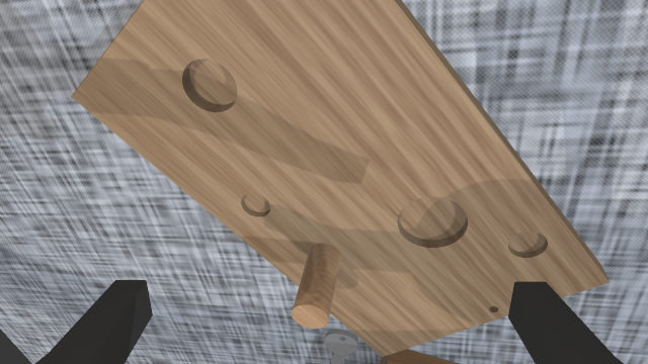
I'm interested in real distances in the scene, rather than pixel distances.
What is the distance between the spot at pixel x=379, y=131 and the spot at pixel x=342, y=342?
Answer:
143 millimetres
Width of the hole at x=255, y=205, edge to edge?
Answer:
13 millimetres
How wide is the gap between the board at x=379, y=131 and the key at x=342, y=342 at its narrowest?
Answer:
10 millimetres
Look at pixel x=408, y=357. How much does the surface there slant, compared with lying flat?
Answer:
90°
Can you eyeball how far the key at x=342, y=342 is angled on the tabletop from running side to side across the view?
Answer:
81°
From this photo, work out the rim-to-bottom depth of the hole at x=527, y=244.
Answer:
3 millimetres
